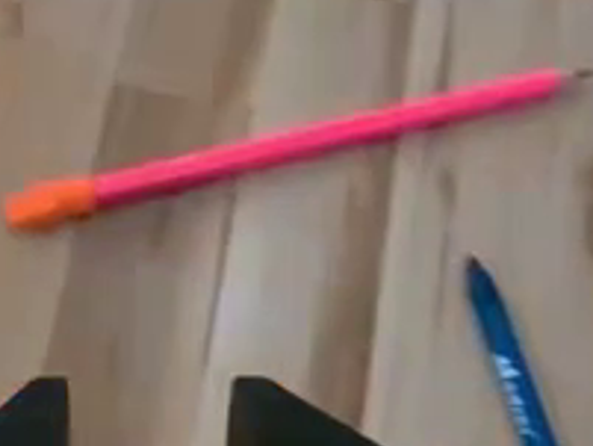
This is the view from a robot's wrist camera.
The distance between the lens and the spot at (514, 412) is 0.271 m.
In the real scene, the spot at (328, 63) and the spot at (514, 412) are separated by 0.114 m, point to point.
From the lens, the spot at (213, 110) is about 0.288 m away.
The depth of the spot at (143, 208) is 0.272 m.
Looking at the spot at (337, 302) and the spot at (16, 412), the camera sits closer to the spot at (16, 412).
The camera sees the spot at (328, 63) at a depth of 0.303 m.
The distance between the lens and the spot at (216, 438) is 0.253 m.
